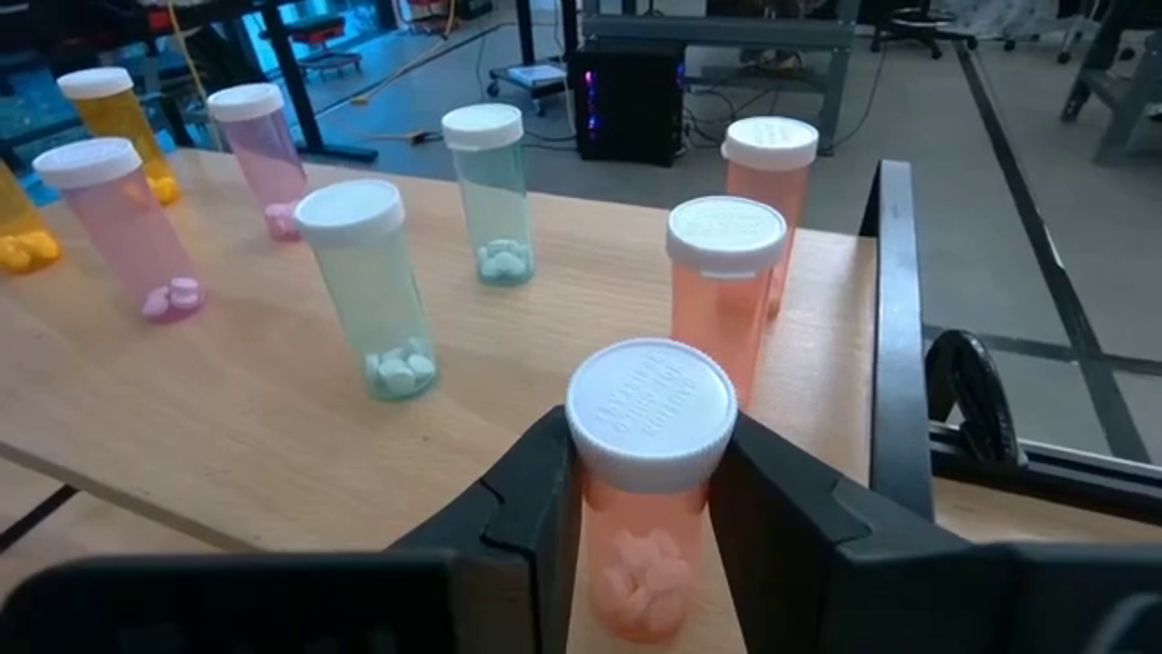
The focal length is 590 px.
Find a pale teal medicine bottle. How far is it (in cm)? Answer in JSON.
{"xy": [349, 217], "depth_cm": 14.4}
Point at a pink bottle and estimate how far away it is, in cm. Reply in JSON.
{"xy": [91, 169], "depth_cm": 18.3}
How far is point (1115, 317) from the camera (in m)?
1.716
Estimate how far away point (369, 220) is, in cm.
14.4
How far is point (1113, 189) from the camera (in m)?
2.324
